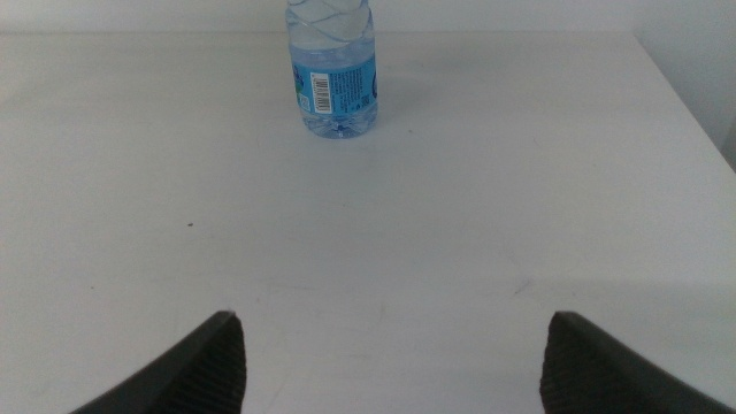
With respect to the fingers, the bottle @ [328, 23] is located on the left.
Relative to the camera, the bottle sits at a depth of 36.7 cm.
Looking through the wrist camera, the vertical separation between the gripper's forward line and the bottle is 6.4 cm up.
